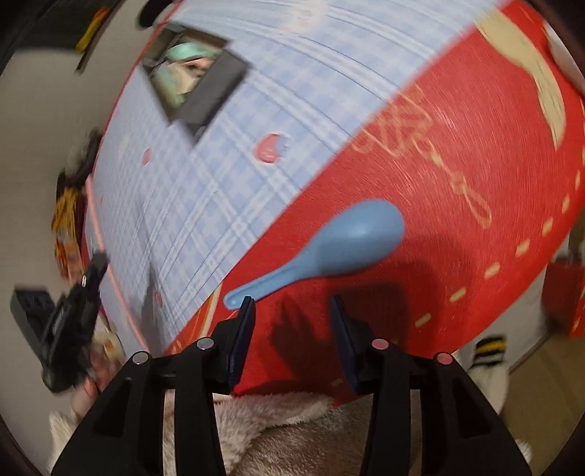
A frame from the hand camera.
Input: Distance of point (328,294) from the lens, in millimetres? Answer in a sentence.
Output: In camera coordinates, point (328,294) has a depth of 144 mm.
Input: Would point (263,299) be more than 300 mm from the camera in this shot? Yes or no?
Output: No
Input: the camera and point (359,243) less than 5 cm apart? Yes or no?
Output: No
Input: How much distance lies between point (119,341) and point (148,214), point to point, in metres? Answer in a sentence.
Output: The segment joining point (119,341) and point (148,214) has a length of 0.458 m.
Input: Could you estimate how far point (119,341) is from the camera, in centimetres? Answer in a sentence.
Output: Point (119,341) appears at a camera distance of 44.3 cm.
